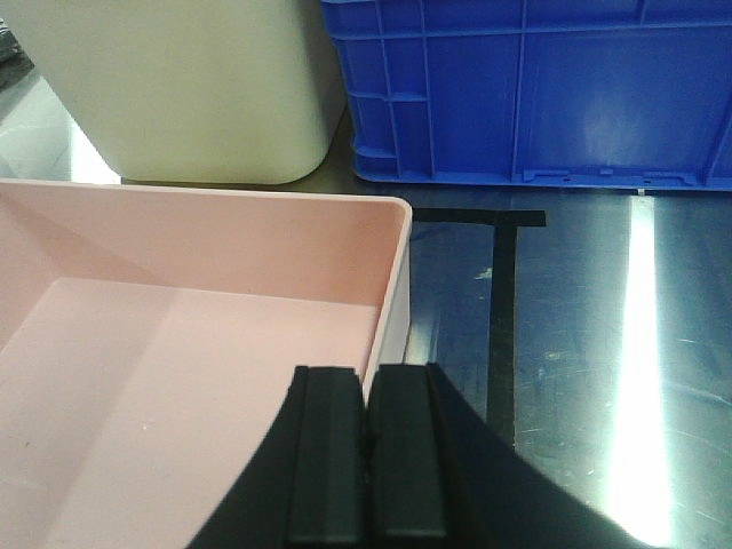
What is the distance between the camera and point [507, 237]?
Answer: approximately 43.2 centimeters
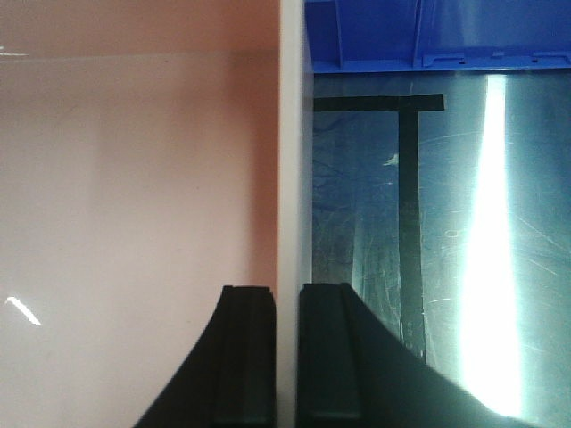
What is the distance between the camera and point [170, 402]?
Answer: approximately 6.8 centimeters
